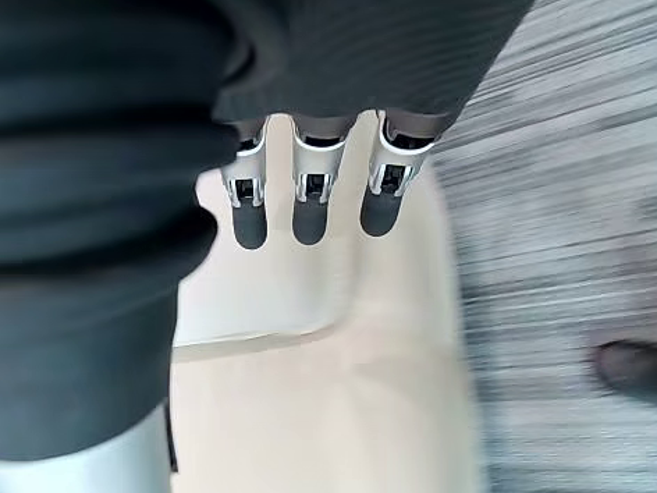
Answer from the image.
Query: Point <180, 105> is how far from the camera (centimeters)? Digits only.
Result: 5.6
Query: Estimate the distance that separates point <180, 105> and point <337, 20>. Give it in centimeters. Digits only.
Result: 2.6
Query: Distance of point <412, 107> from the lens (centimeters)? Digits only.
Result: 9.0
